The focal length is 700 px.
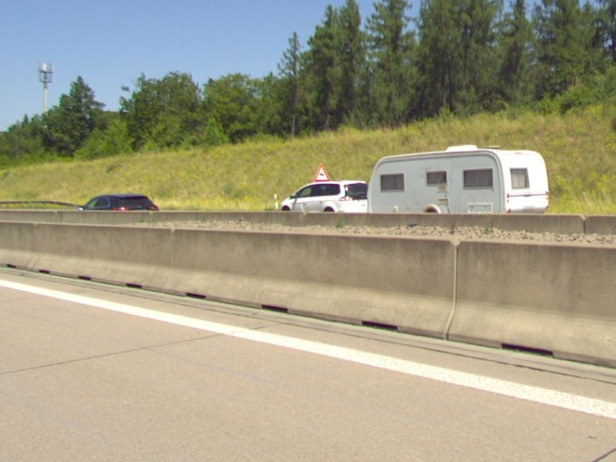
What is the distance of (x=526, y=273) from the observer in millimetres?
6445

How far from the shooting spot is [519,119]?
40.6m

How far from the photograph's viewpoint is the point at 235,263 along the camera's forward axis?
10.4 metres

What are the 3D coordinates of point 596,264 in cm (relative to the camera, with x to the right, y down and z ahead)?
(256, 30, 589)

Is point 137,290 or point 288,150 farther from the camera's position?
point 288,150

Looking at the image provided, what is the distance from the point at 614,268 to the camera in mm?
5716

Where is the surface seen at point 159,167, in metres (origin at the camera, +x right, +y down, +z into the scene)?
(-14.03, -6.11, 72.12)

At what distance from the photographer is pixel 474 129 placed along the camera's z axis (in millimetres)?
42274

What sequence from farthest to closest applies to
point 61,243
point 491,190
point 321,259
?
point 491,190 → point 61,243 → point 321,259

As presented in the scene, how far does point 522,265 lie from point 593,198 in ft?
51.0

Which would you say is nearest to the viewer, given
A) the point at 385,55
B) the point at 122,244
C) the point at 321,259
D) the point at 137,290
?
the point at 321,259

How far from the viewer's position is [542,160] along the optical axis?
64.2 feet

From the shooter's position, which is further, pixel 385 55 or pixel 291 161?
pixel 385 55

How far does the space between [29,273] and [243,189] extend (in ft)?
122

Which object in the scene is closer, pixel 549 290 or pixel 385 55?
pixel 549 290

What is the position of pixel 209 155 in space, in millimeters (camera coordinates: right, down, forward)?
(-8657, -6830, 66397)

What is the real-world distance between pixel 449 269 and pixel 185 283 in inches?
209

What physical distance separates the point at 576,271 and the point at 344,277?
3.18 m

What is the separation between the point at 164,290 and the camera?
38.4 feet

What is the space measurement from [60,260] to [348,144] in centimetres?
3725

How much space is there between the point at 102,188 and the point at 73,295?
6506cm

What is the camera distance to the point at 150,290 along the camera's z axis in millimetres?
12069

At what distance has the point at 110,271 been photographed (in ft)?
44.0
